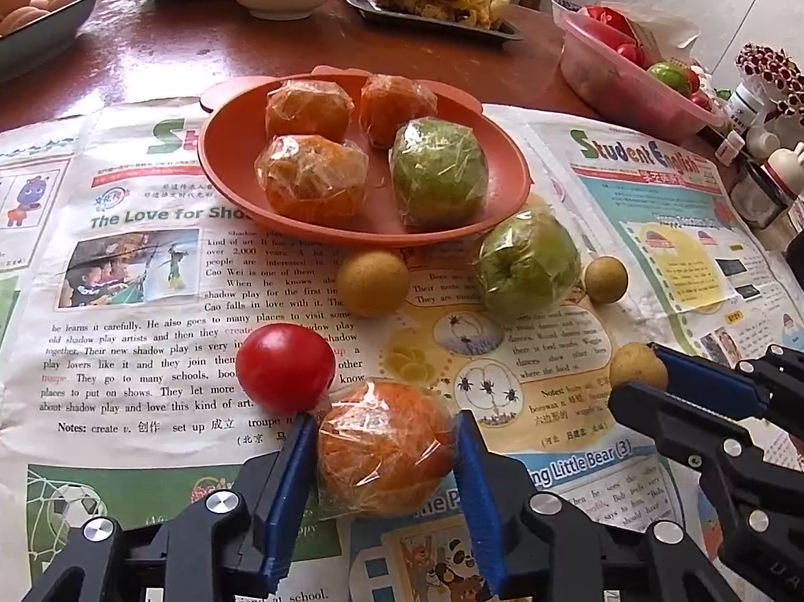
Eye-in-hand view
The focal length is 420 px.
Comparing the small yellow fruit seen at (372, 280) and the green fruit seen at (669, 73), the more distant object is the green fruit.
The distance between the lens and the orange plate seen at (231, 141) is 17.5 cm.
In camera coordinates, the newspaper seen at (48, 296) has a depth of 13.3 cm.
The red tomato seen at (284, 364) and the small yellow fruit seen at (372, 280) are 4.4 cm apart.
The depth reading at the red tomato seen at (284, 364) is 11.8 cm.
